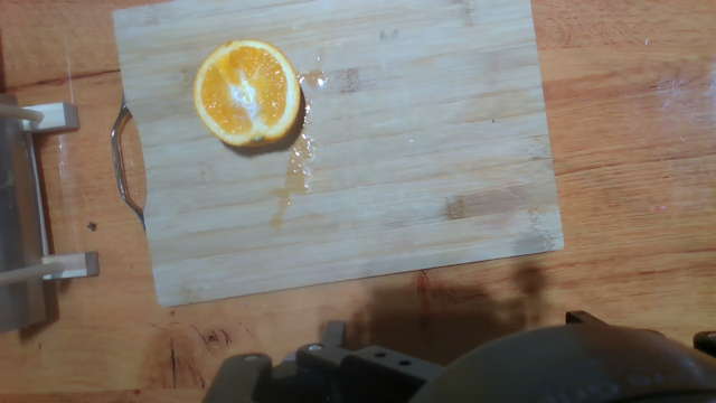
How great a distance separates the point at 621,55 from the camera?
41.4cm

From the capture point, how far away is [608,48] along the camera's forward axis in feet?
1.356

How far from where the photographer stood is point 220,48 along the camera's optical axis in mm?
370

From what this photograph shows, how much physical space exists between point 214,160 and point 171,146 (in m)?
0.036

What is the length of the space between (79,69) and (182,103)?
0.325 feet

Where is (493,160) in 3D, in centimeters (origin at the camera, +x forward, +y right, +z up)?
(40.8, 10.4, 3.5)

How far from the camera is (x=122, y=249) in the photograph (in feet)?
1.400

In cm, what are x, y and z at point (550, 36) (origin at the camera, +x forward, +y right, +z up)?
(41.3, 15.1, 13.6)

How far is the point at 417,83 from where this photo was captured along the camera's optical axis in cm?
40.7

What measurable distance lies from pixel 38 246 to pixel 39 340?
0.275 feet

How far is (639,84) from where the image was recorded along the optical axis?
16.31 inches

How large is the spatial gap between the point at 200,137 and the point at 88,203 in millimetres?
115

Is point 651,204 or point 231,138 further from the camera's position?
point 651,204

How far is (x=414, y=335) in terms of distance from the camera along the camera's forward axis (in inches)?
16.64

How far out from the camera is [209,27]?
406 millimetres

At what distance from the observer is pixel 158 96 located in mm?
407

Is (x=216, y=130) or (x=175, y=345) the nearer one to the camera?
(x=216, y=130)

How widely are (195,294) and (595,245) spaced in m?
0.332

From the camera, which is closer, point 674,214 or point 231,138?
point 231,138

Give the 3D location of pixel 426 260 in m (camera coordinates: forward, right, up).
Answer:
(0.413, 0.050, -0.046)

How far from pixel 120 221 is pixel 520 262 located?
336 millimetres
